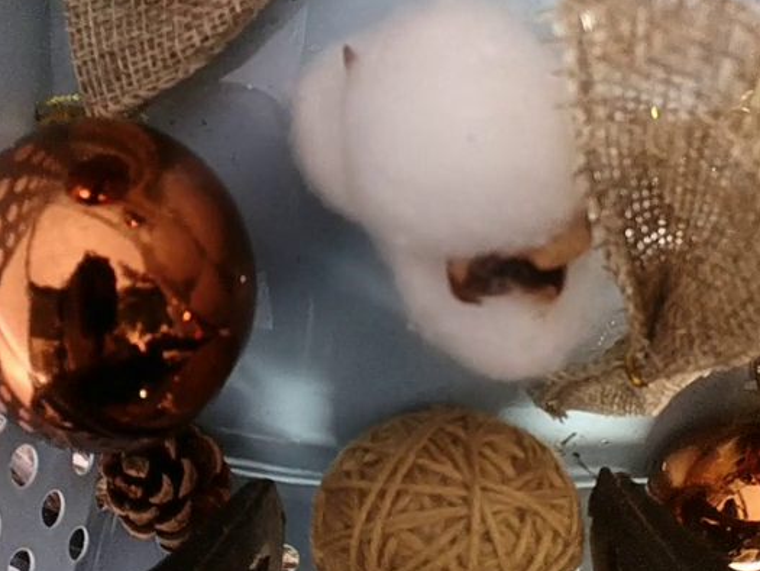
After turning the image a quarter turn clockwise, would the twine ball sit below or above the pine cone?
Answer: below
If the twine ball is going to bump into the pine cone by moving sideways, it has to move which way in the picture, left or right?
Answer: left
